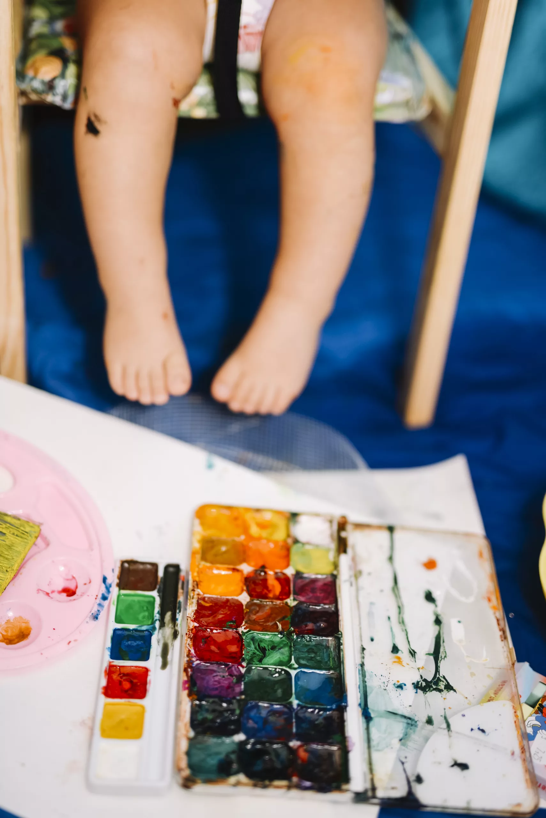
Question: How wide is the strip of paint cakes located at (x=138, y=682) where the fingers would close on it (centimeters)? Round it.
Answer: 5 cm

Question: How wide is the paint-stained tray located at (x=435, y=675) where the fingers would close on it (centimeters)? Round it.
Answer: 10 cm

